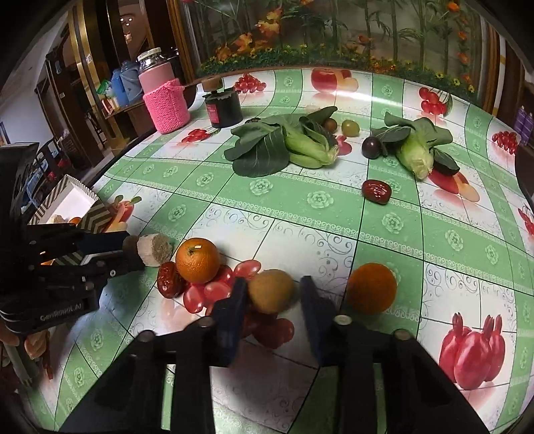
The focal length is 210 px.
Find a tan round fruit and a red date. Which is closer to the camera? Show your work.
Tan round fruit: at (271, 289), depth ≈ 10.8 cm
Red date: at (375, 190), depth ≈ 15.7 cm
Depths: 10.8 < 15.7
Answer: tan round fruit
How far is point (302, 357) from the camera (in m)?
0.102
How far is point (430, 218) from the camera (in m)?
0.150
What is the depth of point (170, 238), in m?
0.170
